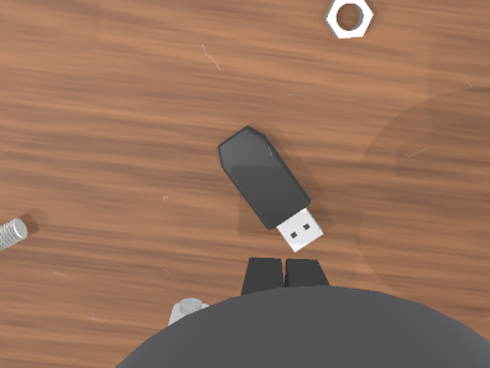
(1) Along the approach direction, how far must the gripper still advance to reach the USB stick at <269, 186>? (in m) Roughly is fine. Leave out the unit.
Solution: 0.05
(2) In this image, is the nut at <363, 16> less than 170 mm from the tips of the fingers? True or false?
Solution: True.
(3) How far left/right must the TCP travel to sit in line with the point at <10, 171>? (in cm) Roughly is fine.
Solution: left by 9
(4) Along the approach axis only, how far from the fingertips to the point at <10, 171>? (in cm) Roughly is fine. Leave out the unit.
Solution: 6
